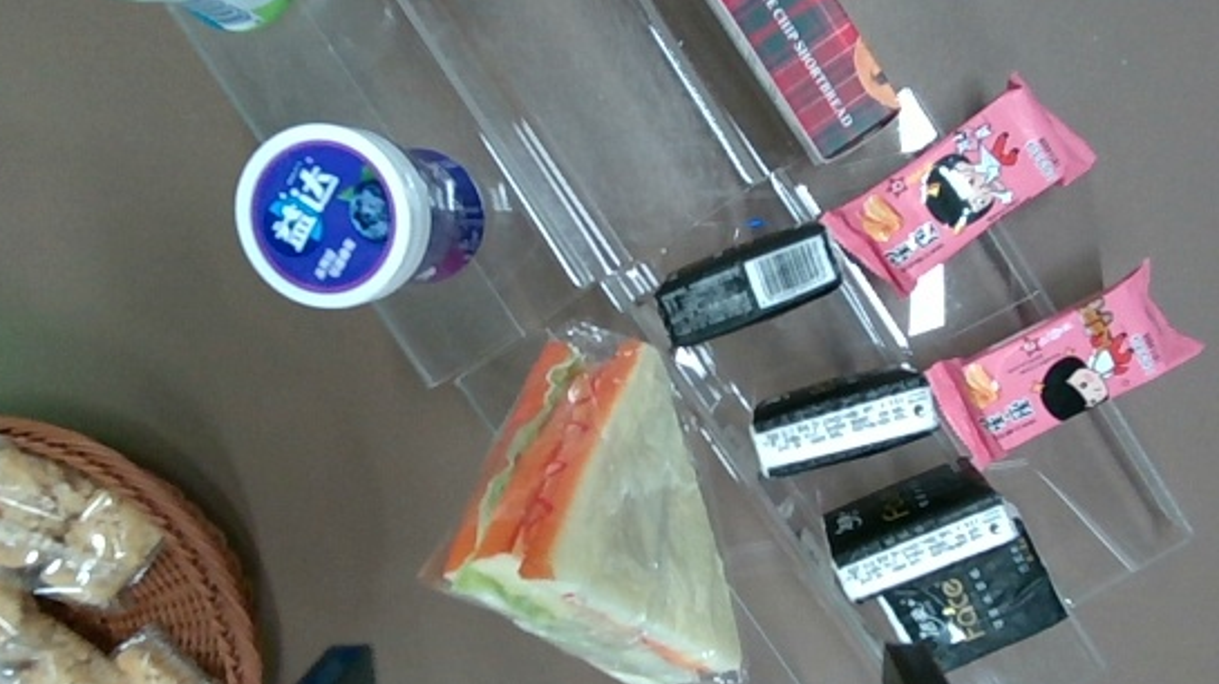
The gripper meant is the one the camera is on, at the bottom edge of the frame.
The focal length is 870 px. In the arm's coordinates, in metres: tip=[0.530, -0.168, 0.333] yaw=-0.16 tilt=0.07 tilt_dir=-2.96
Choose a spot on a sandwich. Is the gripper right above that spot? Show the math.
Sandwich: pixel (591, 524)
Going straight down, the gripper lands at: (714, 362)
Gap right in the picture ~ -0.029 m
Gap up in the picture ~ -0.012 m
Picture right, in the arm's axes = (cos(yaw), sin(yaw)) = (cos(-0.16), sin(-0.16)) = (0.987, -0.159)
Picture up, in the arm's axes = (-sin(yaw), cos(yaw)) = (0.159, 0.987)
Move = gap right * picture right + gap up * picture up = -0.029 * (0.987, -0.159) + (-0.012) * (0.159, 0.987) = (-0.031, -0.007) m
New position = tip + move = (0.530, -0.168) + (-0.031, -0.007) = (0.499, -0.175) m
Length of the move = sqrt((-0.031)**2 + (-0.007)**2) = 0.032 m
Lined up (within 0.02 m)? 0.032 >= 0.02, so no
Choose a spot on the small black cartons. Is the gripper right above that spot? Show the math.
Small black cartons: pixel (844, 423)
Going straight down, the gripper lands at: (714, 362)
Gap right in the picture ~ 0.057 m
Gap up in the picture ~ -0.004 m
Picture right, in the arm's axes = (cos(yaw), sin(yaw)) = (cos(-0.16), sin(-0.16)) = (0.987, -0.159)
Picture up, in the arm's axes = (-sin(yaw), cos(yaw)) = (0.159, 0.987)
Move = gap right * picture right + gap up * picture up = 0.057 * (0.987, -0.159) + (-0.004) * (0.159, 0.987) = (0.056, -0.013) m
New position = tip + move = (0.530, -0.168) + (0.056, -0.013) = (0.586, -0.181) m
Length of the move = sqrt(0.056**2 + (-0.013)**2) = 0.057 m
Lined up (within 0.02 m)? 0.057 >= 0.02, so no
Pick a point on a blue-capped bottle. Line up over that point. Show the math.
Blue-capped bottle: pixel (334, 220)
Going straight down, the gripper lands at: (714, 362)
Gap right in the picture ~ -0.102 m
Gap up in the picture ~ 0.080 m
Picture right, in the arm's axes = (cos(yaw), sin(yaw)) = (cos(-0.16), sin(-0.16)) = (0.987, -0.159)
Picture up, in the arm's axes = (-sin(yaw), cos(yaw)) = (0.159, 0.987)
Move = gap right * picture right + gap up * picture up = -0.102 * (0.987, -0.159) + 0.080 * (0.159, 0.987) = (-0.088, 0.095) m
New position = tip + move = (0.530, -0.168) + (-0.088, 0.095) = (0.442, -0.073) m
Length of the move = sqrt((-0.088)**2 + 0.095**2) = 0.129 m
Already lined up (within 0.02 m)? 0.129 >= 0.02, so no
